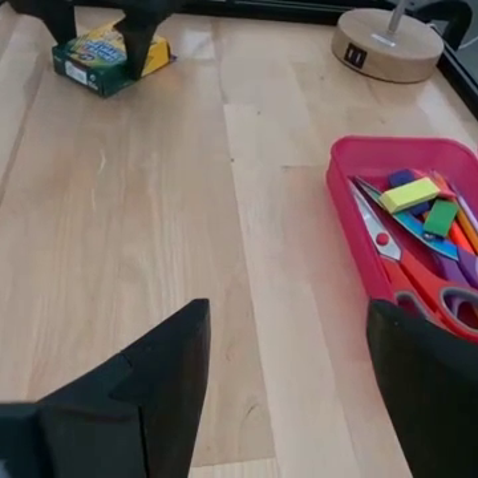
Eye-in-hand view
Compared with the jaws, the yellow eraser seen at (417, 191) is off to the right.
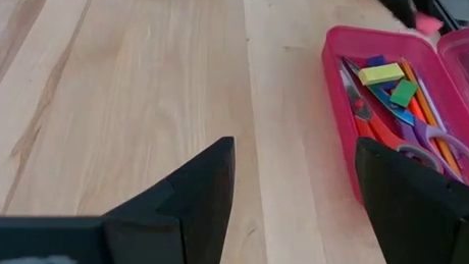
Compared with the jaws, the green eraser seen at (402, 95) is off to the right.
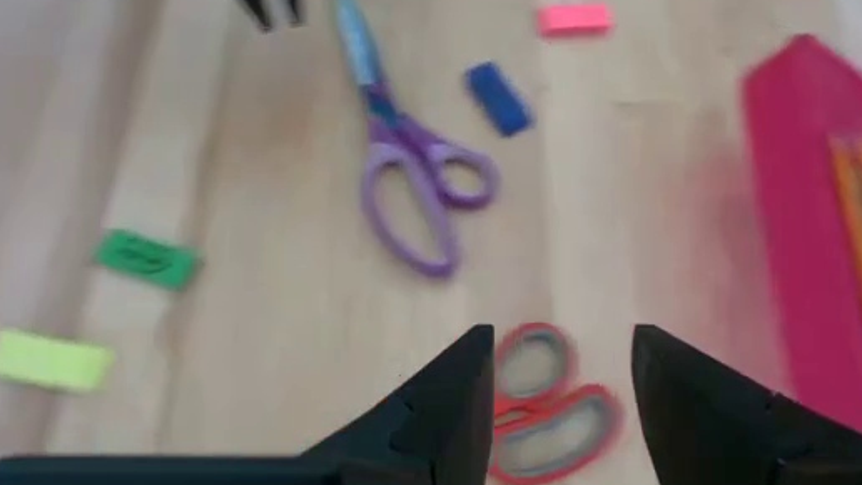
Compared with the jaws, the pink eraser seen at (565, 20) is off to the right.
